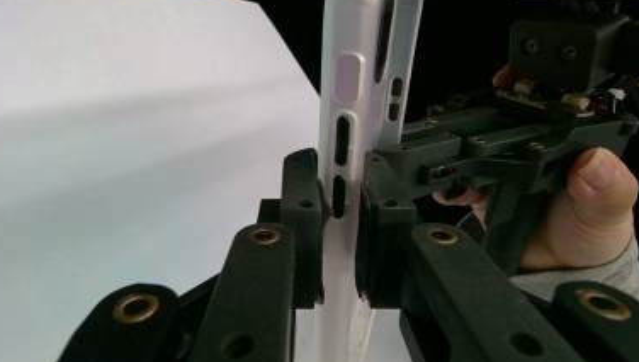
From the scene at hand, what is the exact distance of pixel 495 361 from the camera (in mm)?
47

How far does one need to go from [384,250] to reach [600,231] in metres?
0.167

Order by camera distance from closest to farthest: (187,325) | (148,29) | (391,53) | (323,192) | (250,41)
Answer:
(187,325)
(323,192)
(391,53)
(148,29)
(250,41)

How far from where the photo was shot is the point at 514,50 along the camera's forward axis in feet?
0.646

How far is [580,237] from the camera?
0.646 ft

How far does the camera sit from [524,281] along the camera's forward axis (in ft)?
0.725

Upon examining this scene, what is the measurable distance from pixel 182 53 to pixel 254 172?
141 millimetres

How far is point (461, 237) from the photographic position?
0.078 meters

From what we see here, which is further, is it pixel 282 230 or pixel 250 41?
pixel 250 41

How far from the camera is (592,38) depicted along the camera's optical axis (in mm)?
165

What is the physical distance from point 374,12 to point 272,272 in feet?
0.190

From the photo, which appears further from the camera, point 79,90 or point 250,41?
point 250,41

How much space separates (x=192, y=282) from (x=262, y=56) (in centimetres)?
32.1

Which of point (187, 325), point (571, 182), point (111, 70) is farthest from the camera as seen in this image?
point (111, 70)

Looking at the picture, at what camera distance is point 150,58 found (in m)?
0.333

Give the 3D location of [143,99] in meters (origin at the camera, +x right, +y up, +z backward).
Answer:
(-0.150, 0.070, -0.307)

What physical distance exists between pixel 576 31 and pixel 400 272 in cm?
15.7

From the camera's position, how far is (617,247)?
198 mm

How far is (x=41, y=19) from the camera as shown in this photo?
26.9 centimetres

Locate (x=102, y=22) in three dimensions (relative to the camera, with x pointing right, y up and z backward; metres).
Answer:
(-0.188, 0.137, -0.310)

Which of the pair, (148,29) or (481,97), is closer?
(481,97)

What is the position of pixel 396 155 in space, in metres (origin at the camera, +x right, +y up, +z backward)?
(0.029, 0.010, -0.140)

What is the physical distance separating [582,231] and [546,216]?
0.057ft
